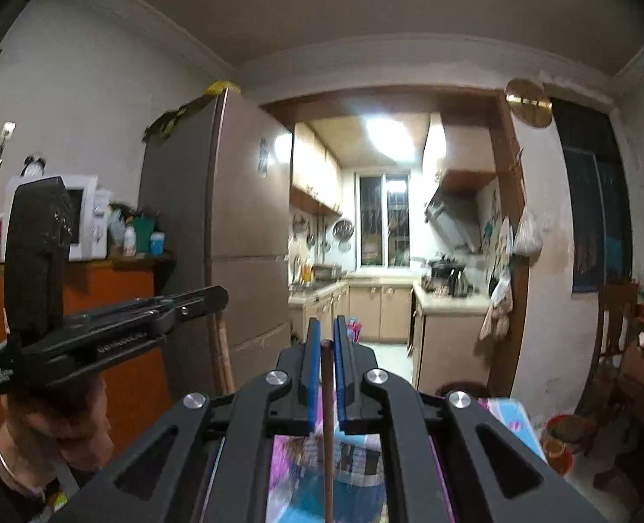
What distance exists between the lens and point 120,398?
0.656 meters

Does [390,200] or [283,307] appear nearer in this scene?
[283,307]

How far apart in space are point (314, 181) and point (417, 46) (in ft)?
5.106

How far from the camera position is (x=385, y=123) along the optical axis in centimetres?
223.3

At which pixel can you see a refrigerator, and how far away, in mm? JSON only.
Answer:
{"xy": [240, 235], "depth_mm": 1021}

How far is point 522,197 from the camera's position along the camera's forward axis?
1.111 m

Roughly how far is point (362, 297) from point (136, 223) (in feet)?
8.844

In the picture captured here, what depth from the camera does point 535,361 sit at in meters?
1.079

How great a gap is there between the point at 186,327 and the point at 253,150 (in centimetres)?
79.9

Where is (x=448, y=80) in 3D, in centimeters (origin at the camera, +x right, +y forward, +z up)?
(76.2, 119.7, 110.4)

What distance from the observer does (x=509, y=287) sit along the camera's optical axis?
1208 mm

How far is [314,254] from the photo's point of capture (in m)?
3.529

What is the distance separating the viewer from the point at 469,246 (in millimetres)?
2005

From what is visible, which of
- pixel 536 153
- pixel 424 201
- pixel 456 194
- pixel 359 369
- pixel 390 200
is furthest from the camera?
pixel 390 200

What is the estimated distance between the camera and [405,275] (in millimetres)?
3323

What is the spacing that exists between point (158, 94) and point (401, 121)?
2.027m

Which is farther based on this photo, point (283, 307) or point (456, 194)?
point (456, 194)

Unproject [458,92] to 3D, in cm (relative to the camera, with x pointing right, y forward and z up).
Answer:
(81.3, 119.2, 101.4)
